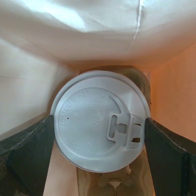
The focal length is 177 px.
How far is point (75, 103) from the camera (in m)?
0.144
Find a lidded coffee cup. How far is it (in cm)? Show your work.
Position in the image: (95, 118)
Endpoints: (88, 171), (109, 71)
Apparent span = sqrt((109 - 88)**2 + (171 - 71)**2) = 102 px
Actual span ~ 8.3 cm
Distance = focal length * actual span / apparent span = 177 * 8.3 / 102 = 14.4 cm
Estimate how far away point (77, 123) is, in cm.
14.5
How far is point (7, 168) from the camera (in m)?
0.073
